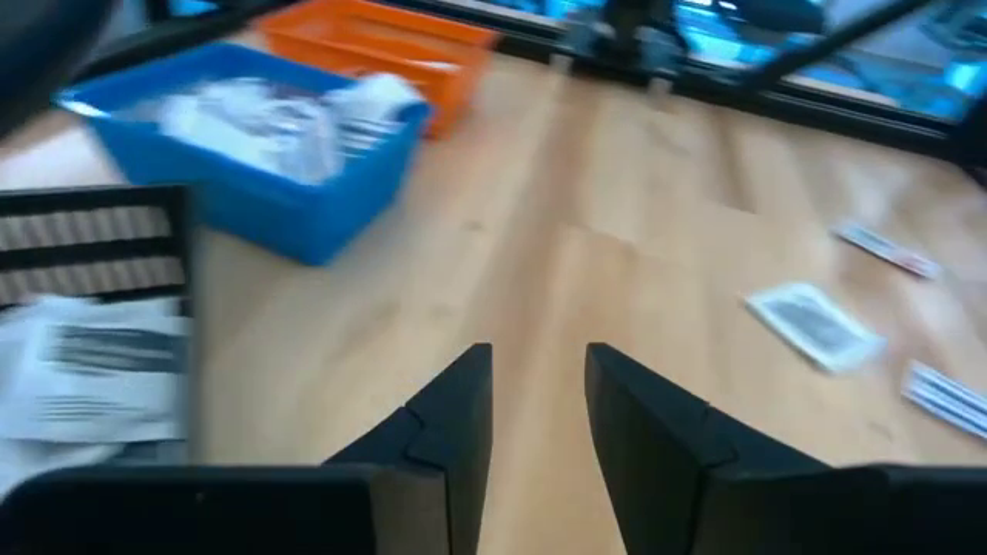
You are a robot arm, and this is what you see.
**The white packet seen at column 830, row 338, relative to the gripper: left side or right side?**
Looks like right.

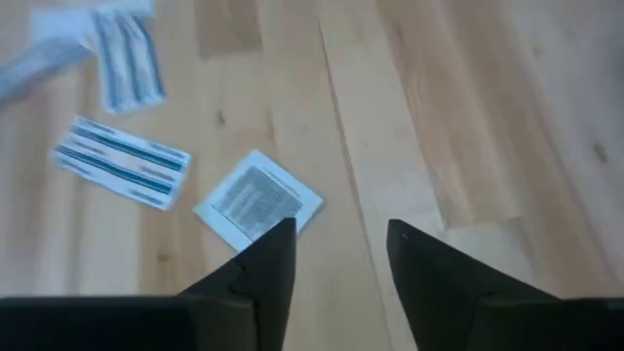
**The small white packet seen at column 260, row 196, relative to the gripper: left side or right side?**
Looks like left.

